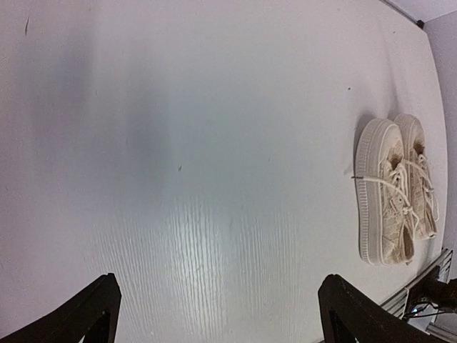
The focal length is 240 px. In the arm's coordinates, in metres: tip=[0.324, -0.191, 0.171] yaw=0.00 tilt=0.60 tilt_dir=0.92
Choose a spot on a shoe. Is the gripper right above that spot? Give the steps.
Shoe: pixel (388, 217)
Where the gripper would land: (163, 218)
Gap right in the picture ~ 0.327 m
Gap up in the picture ~ -0.026 m
Picture right, in the arm's axes = (cos(yaw), sin(yaw)) = (cos(0.00), sin(0.00)) = (1.000, 0.000)
Picture up, in the arm's axes = (-sin(yaw), cos(yaw)) = (0.000, 1.000)
Move = gap right * picture right + gap up * picture up = 0.327 * (1.000, 0.000) + (-0.026) * (0.000, 1.000) = (0.327, -0.026) m
New position = tip + move = (0.324, -0.191) + (0.327, -0.026) = (0.651, -0.217) m
Length of the move = sqrt(0.327**2 + (-0.026)**2) = 0.328 m
Lined up (within 0.02 m)? 0.328 >= 0.02, so no
